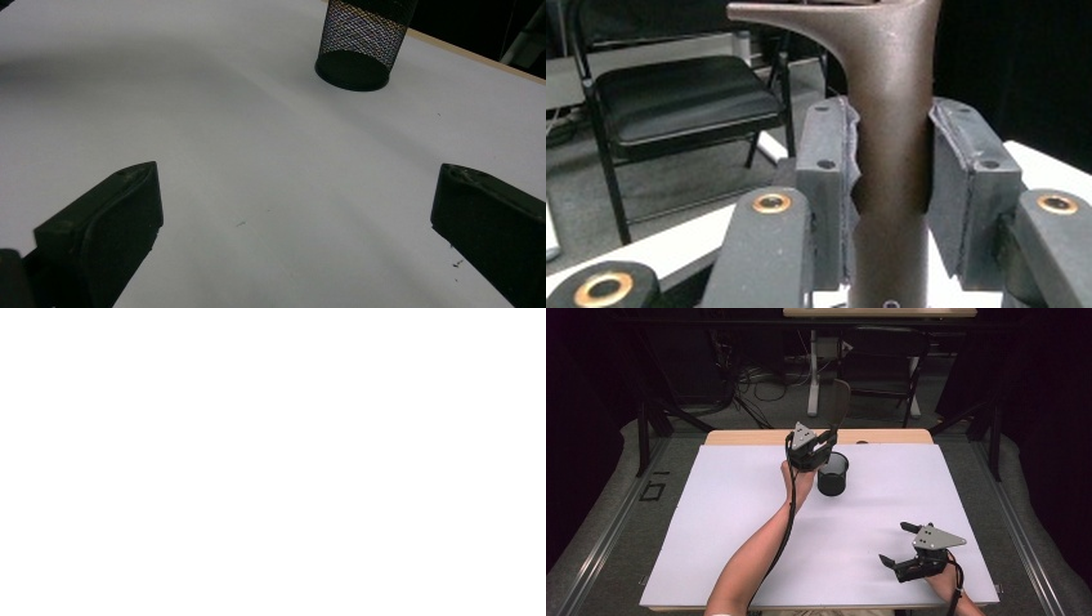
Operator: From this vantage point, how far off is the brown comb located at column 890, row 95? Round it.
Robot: ~10 cm
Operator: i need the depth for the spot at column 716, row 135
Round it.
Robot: ~101 cm
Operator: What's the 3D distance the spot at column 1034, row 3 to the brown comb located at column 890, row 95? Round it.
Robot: ~115 cm
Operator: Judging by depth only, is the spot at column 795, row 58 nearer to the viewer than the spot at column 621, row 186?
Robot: No
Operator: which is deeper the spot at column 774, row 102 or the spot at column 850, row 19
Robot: The spot at column 774, row 102
